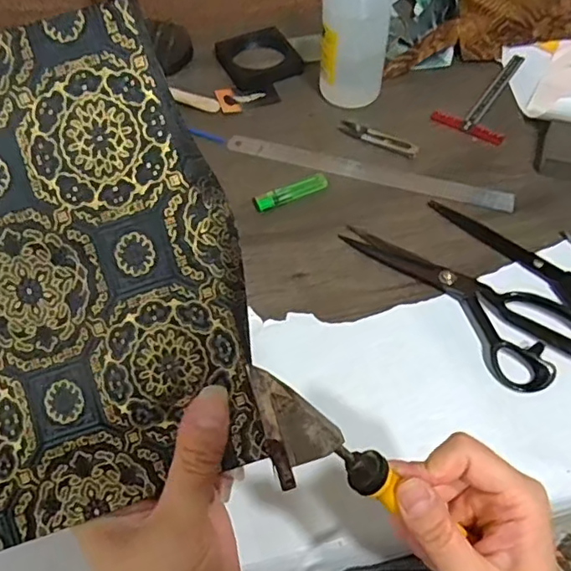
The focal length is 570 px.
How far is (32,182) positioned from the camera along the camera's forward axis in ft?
0.767

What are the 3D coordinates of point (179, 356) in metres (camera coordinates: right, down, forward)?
(-0.045, 0.030, 0.245)

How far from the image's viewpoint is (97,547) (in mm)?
245

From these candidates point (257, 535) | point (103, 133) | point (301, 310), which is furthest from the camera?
point (301, 310)

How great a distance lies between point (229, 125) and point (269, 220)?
0.161 m

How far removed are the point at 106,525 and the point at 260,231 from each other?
0.385m

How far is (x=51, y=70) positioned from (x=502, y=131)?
1.886ft

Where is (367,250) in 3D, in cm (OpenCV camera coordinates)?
(8.3, -3.5, 58.1)

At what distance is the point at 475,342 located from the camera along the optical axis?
512 mm

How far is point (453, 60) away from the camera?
0.762 metres

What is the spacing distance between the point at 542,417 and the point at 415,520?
248 millimetres

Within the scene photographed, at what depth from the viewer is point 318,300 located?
548 millimetres

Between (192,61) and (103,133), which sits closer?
(103,133)

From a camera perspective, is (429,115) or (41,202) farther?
(429,115)

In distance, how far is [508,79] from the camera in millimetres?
729

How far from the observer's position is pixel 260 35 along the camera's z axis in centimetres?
75.7

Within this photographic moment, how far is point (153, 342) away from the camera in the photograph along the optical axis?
242 mm

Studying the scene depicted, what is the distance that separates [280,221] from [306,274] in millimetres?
72

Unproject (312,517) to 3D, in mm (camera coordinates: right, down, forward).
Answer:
(20, 175, 432)

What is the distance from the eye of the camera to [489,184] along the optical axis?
63.6cm

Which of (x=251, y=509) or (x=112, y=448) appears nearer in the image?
(x=112, y=448)

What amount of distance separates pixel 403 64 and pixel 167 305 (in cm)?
63.2

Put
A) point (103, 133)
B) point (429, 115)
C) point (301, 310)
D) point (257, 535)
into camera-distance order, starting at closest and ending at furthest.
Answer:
point (103, 133)
point (257, 535)
point (301, 310)
point (429, 115)
